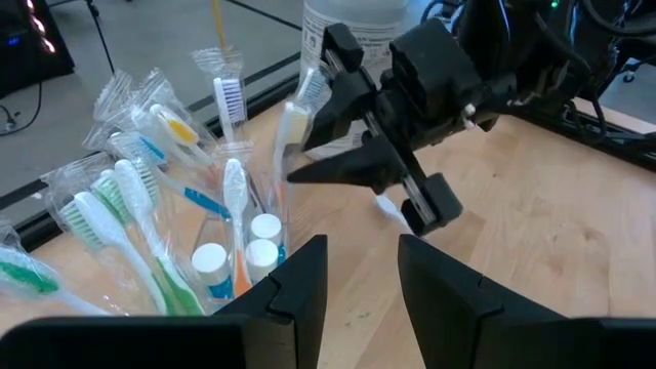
(1) A list sorted from nearest to farthest from the camera puts the toothbrush @ (28, 276) before the white lid @ (210, 264). Is that order correct or wrong? Format: JSON
Solution: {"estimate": "correct"}
(2) Suppose the toothbrush @ (28, 276) leans over sideways onto the white lid @ (210, 264). Which side of the toothbrush @ (28, 276) should be propped, right or left, camera's view? Format: JSON
Solution: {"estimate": "right"}
(3) Someone named the side of the white lid @ (210, 264) that the toothbrush @ (28, 276) is on and got it wrong. Which side did they name, left or right? Format: JSON
Solution: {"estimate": "right"}
(4) With only the camera's flash as light, would the white lid @ (210, 264) receive more flash light than the toothbrush @ (28, 276)? Format: JSON
Solution: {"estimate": "no"}
